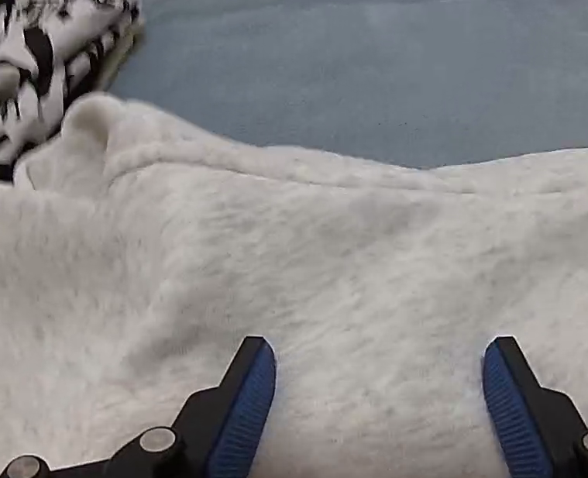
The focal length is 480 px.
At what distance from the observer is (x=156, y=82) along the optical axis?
282 millimetres

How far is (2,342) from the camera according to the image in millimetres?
149

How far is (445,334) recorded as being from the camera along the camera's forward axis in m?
0.121

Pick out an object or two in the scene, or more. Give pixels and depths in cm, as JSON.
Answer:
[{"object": "pale grey fleece hoodie", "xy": [376, 249], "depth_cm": 14.0}, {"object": "blue bed cover", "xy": [453, 17], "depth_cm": 28.7}]

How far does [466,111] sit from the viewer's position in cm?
21.6

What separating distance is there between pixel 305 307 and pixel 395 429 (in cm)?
4.4

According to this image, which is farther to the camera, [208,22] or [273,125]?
[208,22]

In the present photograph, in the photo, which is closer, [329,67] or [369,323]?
[369,323]

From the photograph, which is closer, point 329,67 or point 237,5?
point 329,67

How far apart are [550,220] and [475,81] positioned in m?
0.127

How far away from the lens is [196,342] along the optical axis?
0.434ft

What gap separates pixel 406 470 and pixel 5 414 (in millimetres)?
131

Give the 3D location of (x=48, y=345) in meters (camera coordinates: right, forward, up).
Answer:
(-0.087, 0.148, -0.037)

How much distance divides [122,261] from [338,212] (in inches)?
2.90

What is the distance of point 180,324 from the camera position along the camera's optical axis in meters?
0.133

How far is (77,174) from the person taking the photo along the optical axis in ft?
0.590

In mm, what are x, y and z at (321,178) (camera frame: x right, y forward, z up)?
(9, 153, 19)

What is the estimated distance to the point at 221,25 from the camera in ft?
1.055
